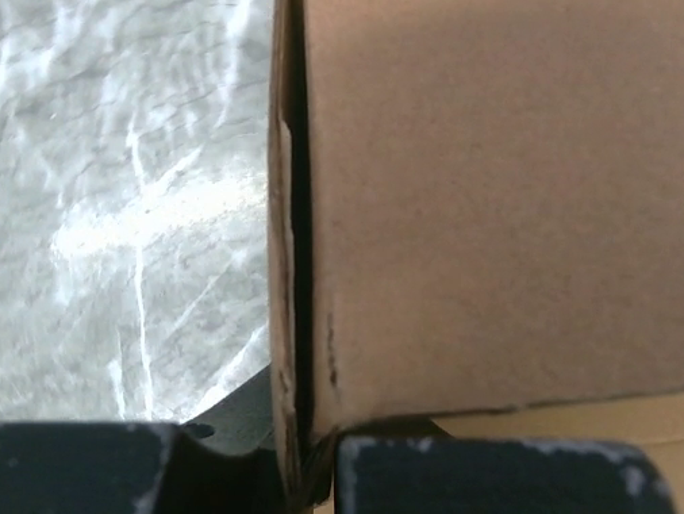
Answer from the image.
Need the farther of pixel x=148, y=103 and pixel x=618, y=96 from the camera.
pixel x=148, y=103
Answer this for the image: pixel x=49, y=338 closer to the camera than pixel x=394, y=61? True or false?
false
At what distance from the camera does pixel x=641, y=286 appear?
around 2.7 inches
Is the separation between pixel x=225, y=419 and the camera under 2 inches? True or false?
false
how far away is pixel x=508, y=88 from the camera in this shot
around 3.2 inches
